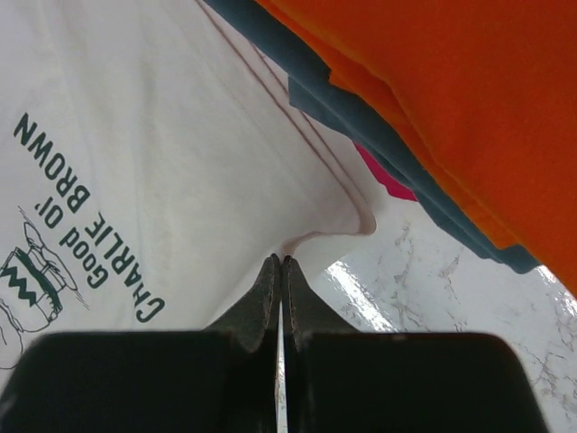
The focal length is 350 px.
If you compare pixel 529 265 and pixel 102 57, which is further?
pixel 102 57

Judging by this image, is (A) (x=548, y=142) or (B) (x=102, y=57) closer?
(A) (x=548, y=142)

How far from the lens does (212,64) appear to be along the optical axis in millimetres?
233

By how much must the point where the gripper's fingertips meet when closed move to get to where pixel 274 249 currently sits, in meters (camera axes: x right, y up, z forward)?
(-0.007, -0.002, 0.101)

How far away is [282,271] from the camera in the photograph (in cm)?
12.9

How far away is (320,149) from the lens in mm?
222

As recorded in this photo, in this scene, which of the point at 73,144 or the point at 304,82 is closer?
the point at 304,82

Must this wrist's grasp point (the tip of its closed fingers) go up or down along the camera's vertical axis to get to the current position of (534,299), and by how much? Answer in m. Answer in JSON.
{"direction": "down", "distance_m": 0.027}

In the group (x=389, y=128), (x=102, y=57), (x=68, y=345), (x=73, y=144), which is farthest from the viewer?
(x=73, y=144)

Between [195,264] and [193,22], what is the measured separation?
17.3 centimetres

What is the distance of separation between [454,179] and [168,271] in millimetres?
244

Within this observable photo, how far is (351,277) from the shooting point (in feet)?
0.773

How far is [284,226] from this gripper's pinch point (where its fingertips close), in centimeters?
9.5

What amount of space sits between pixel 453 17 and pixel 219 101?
0.574ft

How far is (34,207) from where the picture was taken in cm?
32.8

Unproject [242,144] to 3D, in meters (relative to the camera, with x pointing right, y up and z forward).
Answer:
(-0.030, 0.049, 0.239)

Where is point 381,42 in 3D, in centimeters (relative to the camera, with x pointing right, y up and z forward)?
(2.5, 4.7, 9.4)

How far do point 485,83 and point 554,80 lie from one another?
0.049 feet

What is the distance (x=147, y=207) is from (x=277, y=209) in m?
0.111

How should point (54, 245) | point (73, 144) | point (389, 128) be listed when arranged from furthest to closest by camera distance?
1. point (54, 245)
2. point (73, 144)
3. point (389, 128)

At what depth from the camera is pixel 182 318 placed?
0.296m

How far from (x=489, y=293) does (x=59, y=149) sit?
13.50 inches

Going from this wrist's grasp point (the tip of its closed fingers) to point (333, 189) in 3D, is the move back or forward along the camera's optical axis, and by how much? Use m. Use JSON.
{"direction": "forward", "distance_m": 0.076}

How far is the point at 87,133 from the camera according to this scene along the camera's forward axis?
284mm

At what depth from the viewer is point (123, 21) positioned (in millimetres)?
249

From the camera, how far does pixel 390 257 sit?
0.732 ft

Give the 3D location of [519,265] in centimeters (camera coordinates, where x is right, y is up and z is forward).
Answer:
(8.3, -1.7, 12.5)
